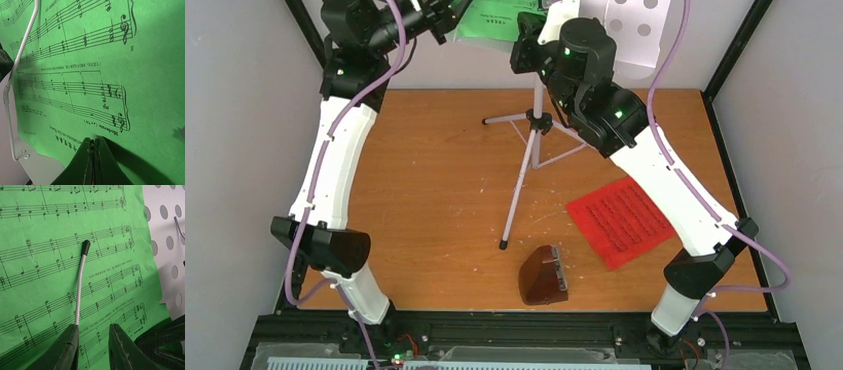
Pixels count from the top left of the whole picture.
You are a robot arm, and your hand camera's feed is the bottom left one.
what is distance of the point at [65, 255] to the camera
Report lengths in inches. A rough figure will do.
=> approx. 5 in
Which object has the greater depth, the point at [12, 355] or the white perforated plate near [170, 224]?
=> the white perforated plate near [170, 224]
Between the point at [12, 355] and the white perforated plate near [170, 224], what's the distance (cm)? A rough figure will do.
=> approx. 24 cm
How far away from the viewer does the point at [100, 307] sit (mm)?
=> approx. 133 mm
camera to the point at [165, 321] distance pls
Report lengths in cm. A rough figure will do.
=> approx. 19 cm
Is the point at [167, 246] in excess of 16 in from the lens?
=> no
